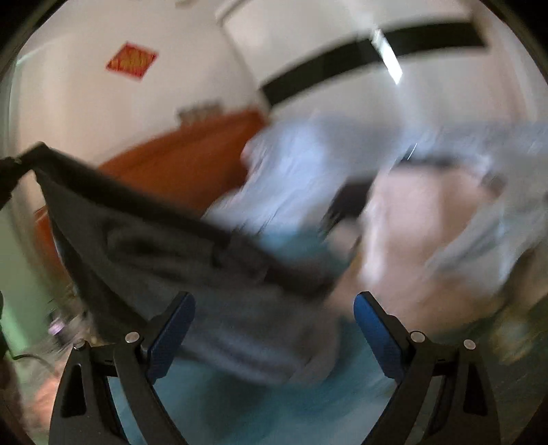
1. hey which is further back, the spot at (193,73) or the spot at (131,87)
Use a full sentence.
Seen from the camera, of the spot at (193,73) and the spot at (131,87) the further one is the spot at (193,73).
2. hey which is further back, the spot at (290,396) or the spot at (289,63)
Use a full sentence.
Seen from the camera, of the spot at (290,396) and the spot at (289,63) the further one is the spot at (289,63).
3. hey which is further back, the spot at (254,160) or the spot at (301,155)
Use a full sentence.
Seen from the camera, of the spot at (254,160) and the spot at (301,155) the further one is the spot at (254,160).
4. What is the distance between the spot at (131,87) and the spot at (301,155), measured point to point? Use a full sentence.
The spot at (131,87) and the spot at (301,155) are 1244 millimetres apart.
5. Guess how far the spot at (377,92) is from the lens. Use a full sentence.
From where the picture was taken, the spot at (377,92) is about 1138 millimetres away.
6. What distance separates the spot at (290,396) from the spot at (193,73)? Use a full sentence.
The real-world distance between the spot at (290,396) and the spot at (193,73) is approximately 1899 millimetres.
